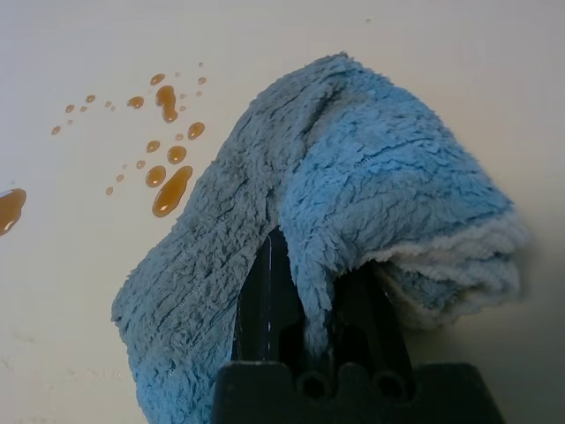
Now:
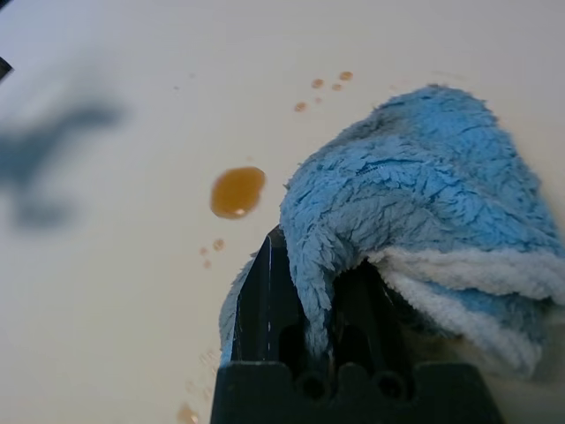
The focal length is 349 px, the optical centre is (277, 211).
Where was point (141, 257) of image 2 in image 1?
out of view
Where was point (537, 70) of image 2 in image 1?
[223, 77]
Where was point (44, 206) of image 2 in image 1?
out of view
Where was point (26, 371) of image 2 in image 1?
out of view
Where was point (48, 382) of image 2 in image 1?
out of view
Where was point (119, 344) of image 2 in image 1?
out of view
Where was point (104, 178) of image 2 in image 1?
out of view
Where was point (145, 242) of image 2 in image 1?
out of view
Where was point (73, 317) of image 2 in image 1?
out of view
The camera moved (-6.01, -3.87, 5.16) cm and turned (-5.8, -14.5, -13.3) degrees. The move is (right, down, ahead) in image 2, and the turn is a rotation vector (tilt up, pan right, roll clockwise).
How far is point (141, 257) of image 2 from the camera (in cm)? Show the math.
Same point in image 1: out of view, so can't triangulate
Estimated depth ≈ 18.3 cm
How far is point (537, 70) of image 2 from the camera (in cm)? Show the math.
Same point in image 1: (223, 77)
Lens distortion: small
Corrected for the turn = (223, 77) rotated by (5.8, 14.5, 13.3) degrees = (349, 35)
Parallax in x = 349 - 537 = -188 px
Pixels from centre = 349 - 277 = 72 px
Depth = (focal length · move right - pixels from centre · move ahead) / parallax = (349 · (-6.01) - 72 · 5.16) / (-188) = (-2097.49 - 371.52) / (-188) = -2469.01 / (-188) = 13.1 cm
